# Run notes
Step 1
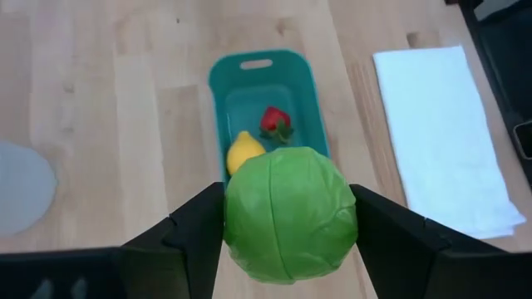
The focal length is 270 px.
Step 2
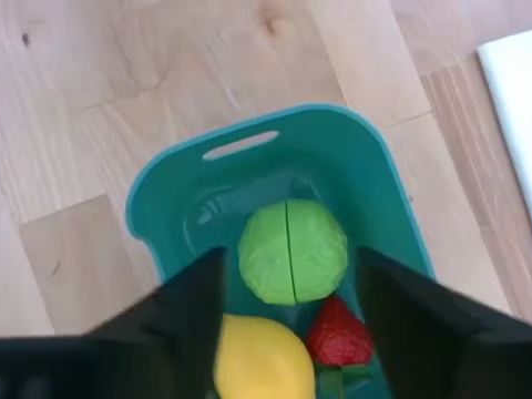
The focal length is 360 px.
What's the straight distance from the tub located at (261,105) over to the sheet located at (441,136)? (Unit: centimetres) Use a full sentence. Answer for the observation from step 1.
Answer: The direct distance between the tub located at (261,105) and the sheet located at (441,136) works out to 21.9 cm.
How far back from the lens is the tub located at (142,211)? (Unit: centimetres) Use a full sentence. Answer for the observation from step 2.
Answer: By my estimate, the tub located at (142,211) is 14.1 cm from the camera.
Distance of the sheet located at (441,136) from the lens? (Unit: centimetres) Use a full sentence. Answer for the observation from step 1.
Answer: The z-distance from the camera to the sheet located at (441,136) is 32.2 cm.
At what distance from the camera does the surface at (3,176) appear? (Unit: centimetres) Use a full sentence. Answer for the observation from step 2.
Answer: The surface at (3,176) appears at a camera distance of 18.2 cm.
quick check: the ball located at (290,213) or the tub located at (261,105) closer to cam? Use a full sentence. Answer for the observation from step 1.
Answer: Of the tub located at (261,105) and the ball located at (290,213), the one nearer the lens is the ball.
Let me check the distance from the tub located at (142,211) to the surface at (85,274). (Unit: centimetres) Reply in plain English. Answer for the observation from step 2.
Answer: Straight-line distance, the tub located at (142,211) to the surface at (85,274): 6.9 cm.
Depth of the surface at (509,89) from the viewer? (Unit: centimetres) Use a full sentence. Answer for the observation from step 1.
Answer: The estimated depth of the surface at (509,89) from the camera is 34.5 cm.
